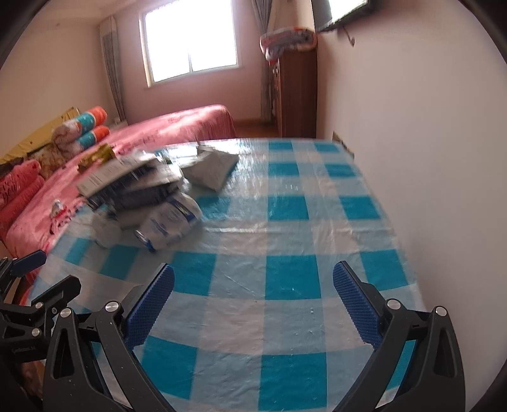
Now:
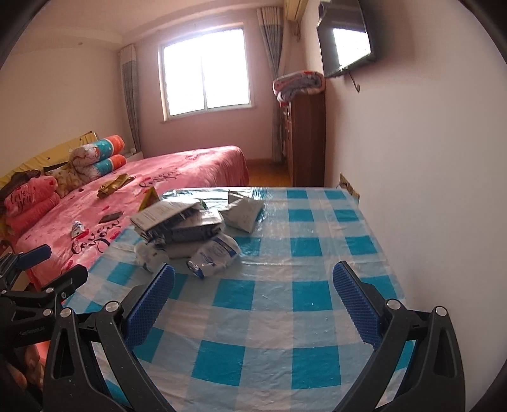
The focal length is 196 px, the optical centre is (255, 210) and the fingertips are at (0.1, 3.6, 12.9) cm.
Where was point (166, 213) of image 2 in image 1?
[114, 173]
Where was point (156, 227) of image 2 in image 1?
[102, 192]
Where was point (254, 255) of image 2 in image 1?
[220, 220]
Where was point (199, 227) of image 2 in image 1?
[152, 187]
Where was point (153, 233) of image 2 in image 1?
[99, 199]
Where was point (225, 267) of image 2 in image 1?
[181, 235]
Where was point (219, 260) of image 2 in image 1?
[173, 227]
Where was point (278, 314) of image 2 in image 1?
[244, 303]
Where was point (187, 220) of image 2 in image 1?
[140, 181]
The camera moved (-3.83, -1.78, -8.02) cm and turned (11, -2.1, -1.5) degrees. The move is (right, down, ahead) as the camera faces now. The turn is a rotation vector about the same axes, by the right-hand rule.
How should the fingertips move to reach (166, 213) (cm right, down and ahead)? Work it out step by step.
Match in image 1: (114, 173)
Lens distortion: too large to triangulate
Depth ≈ 31.4 cm
Right of the camera ≈ -15.3 cm
Down from the camera ≈ 0.5 cm
Offset = (right, down, depth) - fingertips = (-15.3, 0.5, 31.4) - (0.1, 3.6, 12.9) = (-15.4, -3.1, 18.5) cm
Would the fingertips close on that exact spot? no
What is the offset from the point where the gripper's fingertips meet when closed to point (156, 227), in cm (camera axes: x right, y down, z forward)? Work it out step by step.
Match in image 1: (102, 192)
Lens distortion: too large to triangulate
Depth ≈ 29.5 cm
Right of the camera ≈ -16.4 cm
Down from the camera ≈ 2.9 cm
Offset = (right, down, depth) - fingertips = (-16.4, 2.9, 29.5) - (0.1, 3.6, 12.9) = (-16.5, -0.7, 16.6) cm
Would the fingertips close on that exact spot? no
